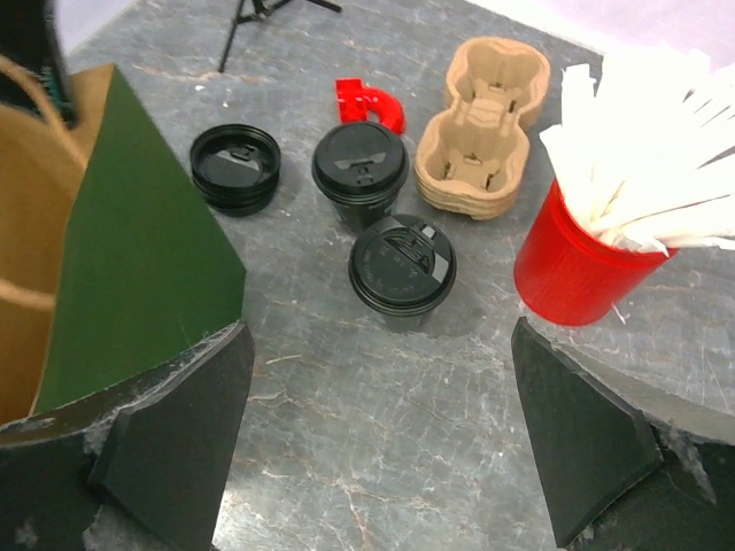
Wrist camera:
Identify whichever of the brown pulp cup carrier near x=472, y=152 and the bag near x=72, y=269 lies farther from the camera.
The brown pulp cup carrier.
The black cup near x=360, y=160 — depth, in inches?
17.8 in.
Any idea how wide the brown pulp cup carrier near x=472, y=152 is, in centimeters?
9.3 cm.
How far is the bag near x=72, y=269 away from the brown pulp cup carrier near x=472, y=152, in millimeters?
400 mm.
